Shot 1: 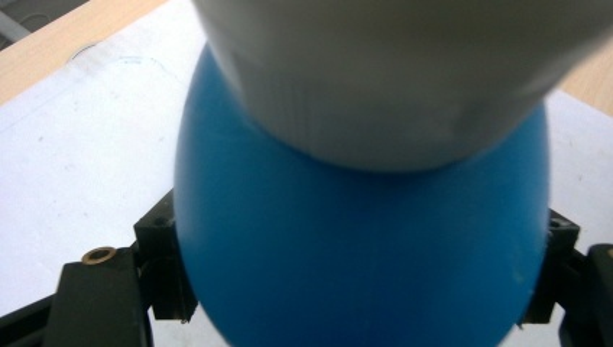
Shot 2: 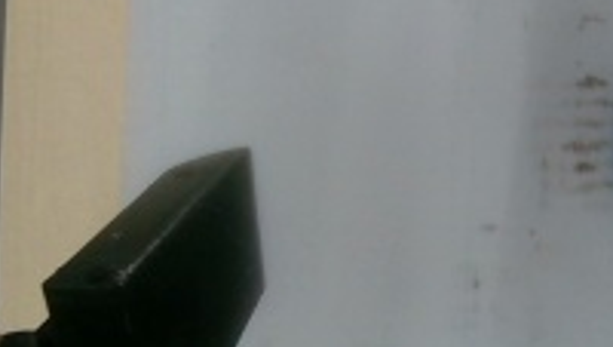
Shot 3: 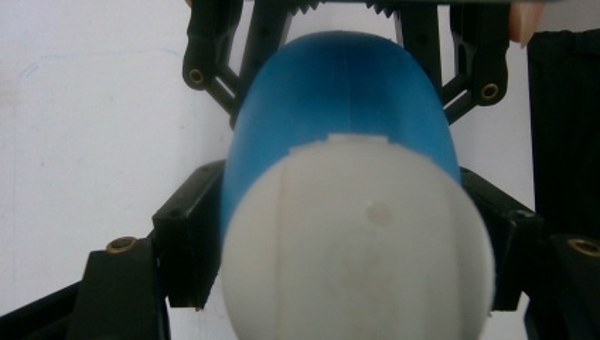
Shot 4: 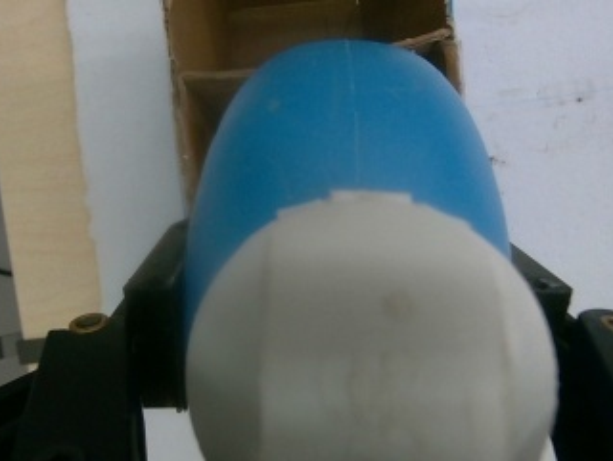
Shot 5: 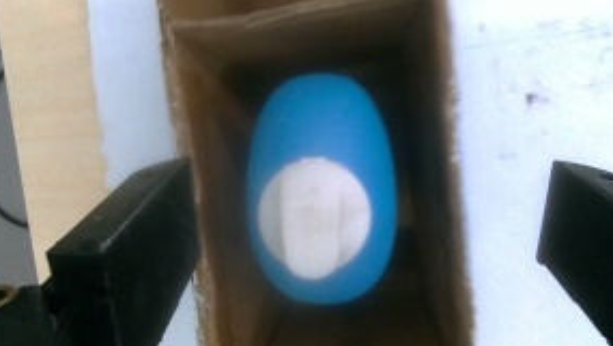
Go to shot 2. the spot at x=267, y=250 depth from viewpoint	39.0 cm
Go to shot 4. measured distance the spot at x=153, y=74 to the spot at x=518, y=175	28.3 cm
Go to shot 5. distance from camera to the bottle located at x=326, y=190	13.3 cm
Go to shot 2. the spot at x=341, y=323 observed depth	37.8 cm
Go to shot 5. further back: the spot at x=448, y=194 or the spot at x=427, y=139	the spot at x=427, y=139
